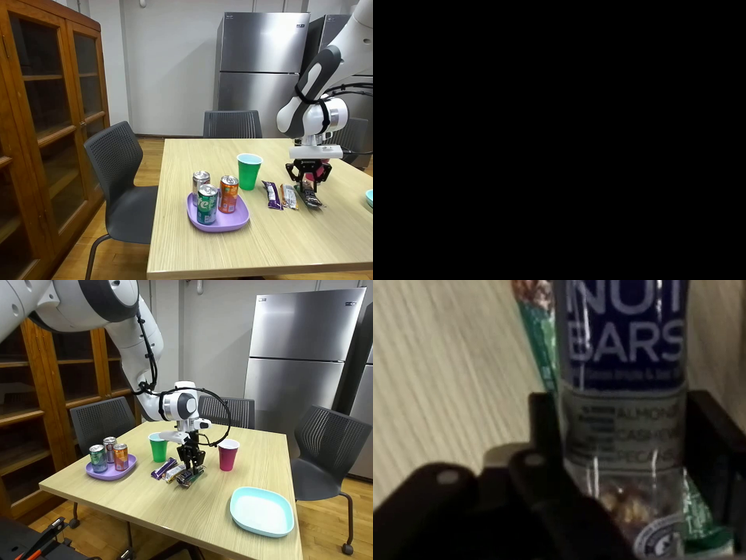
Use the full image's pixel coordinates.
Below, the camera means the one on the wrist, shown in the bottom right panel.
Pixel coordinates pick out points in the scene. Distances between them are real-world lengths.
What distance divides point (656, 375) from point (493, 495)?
5.0cm

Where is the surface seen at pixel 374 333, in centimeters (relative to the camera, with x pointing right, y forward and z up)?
(-6.4, 19.8, 3.0)

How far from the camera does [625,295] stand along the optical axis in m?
0.134

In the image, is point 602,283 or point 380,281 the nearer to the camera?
point 602,283

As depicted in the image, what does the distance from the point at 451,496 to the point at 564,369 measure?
49 millimetres

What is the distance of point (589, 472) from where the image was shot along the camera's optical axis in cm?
15.4

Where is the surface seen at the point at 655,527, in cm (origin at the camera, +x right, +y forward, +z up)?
(2.5, 16.0, -2.8)

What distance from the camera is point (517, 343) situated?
193mm

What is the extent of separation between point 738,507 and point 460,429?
0.105 metres

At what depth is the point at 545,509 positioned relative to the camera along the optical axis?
0.338ft

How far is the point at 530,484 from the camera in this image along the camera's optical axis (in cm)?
11.7

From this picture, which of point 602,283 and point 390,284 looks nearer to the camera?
point 602,283

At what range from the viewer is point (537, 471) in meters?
0.123

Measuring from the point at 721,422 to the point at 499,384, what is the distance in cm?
8.1

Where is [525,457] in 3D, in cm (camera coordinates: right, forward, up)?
(-0.8, 12.7, -0.8)

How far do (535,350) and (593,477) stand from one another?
51 mm

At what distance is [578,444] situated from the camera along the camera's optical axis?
0.152 meters

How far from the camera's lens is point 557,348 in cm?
14.9

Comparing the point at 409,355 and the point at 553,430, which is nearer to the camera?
the point at 553,430

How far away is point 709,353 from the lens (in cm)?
18.9
